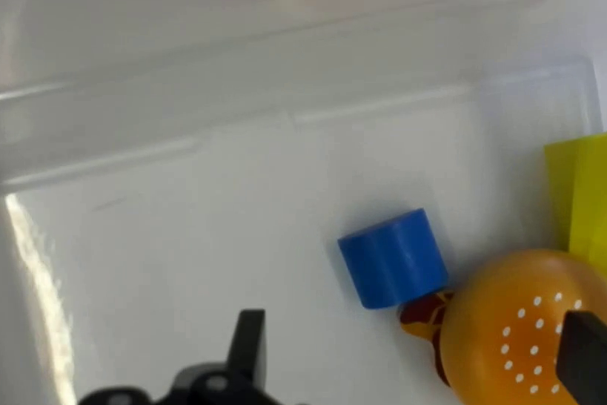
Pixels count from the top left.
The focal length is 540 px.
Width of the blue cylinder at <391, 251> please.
1.3 inches

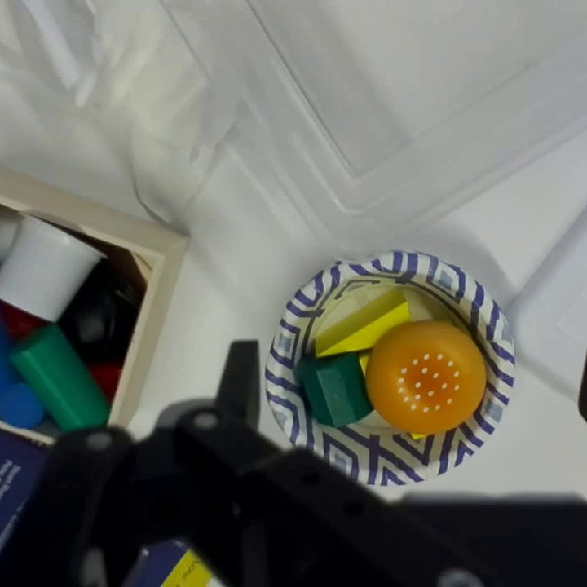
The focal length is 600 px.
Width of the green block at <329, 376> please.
1.4 inches

